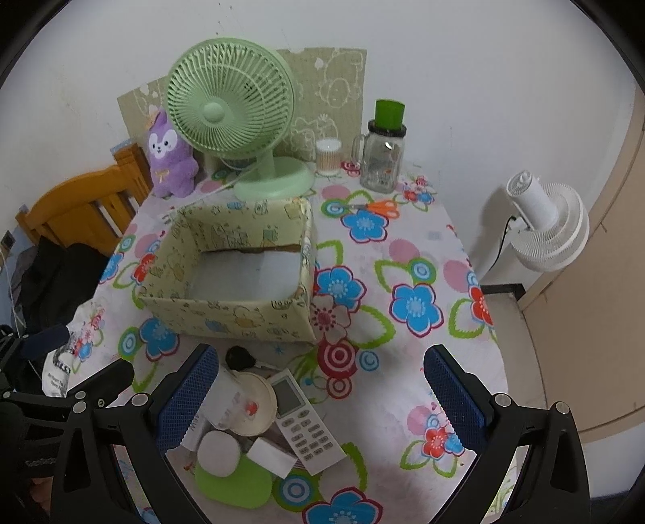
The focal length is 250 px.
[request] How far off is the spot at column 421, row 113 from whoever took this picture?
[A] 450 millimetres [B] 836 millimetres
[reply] [A] 450 millimetres
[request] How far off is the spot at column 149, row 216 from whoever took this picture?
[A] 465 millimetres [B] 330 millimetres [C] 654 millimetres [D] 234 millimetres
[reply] [A] 465 millimetres
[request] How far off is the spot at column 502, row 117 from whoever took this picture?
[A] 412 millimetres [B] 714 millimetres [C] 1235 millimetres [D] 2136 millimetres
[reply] [A] 412 millimetres
